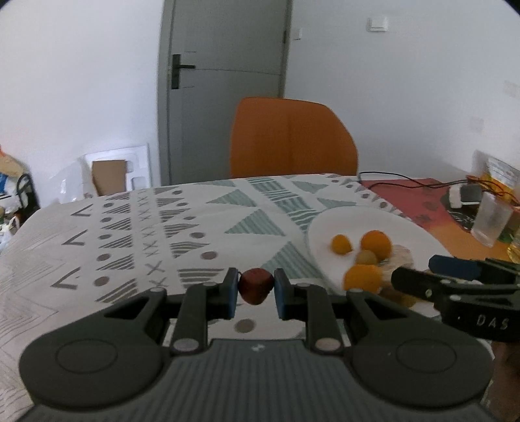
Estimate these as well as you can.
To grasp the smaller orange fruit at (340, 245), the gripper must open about 25 millimetres.
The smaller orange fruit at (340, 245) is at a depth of 283 millimetres.
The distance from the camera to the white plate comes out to 321 millimetres.
